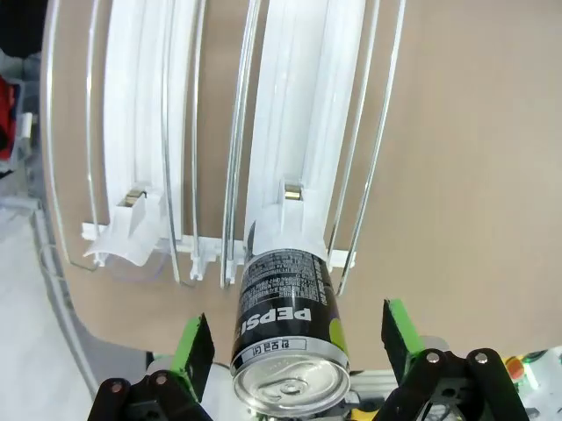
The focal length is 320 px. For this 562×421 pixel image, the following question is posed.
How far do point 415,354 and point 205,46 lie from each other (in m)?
0.220

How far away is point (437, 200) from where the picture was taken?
25.7 cm

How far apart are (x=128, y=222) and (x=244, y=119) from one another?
4.31 inches

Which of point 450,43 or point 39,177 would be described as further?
point 39,177

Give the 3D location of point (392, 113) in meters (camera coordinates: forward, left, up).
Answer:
(0.222, -0.080, 0.086)

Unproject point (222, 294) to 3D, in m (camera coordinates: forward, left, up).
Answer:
(0.295, 0.062, -0.065)

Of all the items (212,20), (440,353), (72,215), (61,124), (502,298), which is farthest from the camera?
(502,298)

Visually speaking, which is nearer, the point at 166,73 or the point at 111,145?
the point at 166,73

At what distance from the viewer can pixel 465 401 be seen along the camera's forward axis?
8.6 centimetres

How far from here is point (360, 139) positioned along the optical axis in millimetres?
231

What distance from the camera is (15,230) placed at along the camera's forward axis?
43.39 inches

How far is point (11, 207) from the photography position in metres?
1.189

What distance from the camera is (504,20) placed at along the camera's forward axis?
18.1cm

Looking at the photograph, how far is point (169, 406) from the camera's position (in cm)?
8.3

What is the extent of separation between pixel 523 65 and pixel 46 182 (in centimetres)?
44.6

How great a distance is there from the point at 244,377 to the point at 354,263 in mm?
175

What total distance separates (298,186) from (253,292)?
9.1 centimetres

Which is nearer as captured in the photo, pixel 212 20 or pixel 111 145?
pixel 212 20

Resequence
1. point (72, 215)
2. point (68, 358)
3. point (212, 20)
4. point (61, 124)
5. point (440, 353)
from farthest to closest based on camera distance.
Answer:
point (68, 358)
point (72, 215)
point (61, 124)
point (212, 20)
point (440, 353)

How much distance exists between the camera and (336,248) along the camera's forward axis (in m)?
0.276

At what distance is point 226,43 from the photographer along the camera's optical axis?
0.193 m

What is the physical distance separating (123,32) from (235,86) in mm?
98

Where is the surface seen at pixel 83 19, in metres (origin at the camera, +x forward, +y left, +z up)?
(0.172, 0.158, 0.161)
